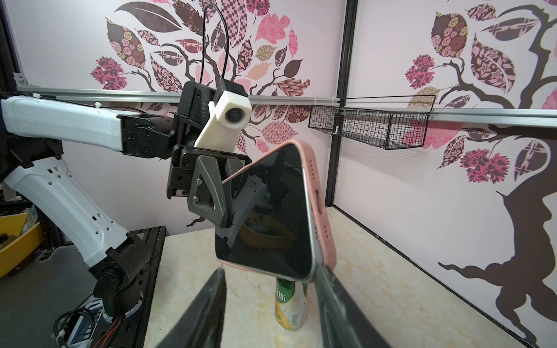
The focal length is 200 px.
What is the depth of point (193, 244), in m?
0.630
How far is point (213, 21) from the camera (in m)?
0.630
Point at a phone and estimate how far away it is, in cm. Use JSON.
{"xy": [277, 241], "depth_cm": 11.6}
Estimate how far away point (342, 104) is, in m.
0.849
